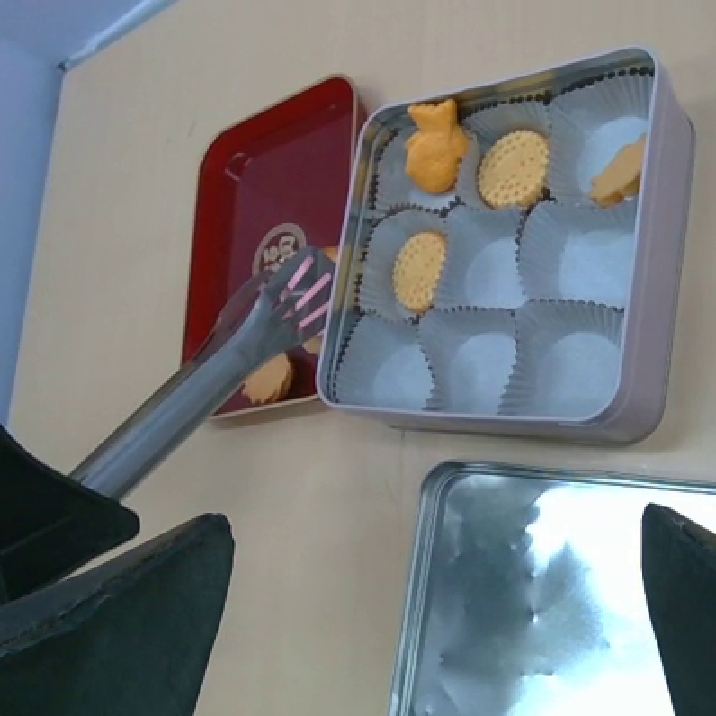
Which edge should a side-to-side scan start from, left or right, if the white fluted paper cup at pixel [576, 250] is meant to come after the orange flower cookie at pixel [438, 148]?
Answer:
Left.
Tapping the white fluted paper cup on its left side as the camera sees it: will that move the white fluted paper cup away from the orange flower cookie?
Answer:
Yes.
